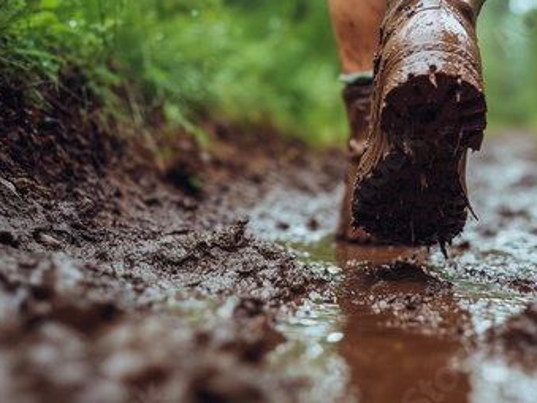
Which has the larger depth value, the muddy boot seen at <355, 151> or the boot sole?
muddy boot

What distance separates the boot sole seen at <422, 156> from the muddy boot seen at <355, 151> in cm? Number only.
19.6

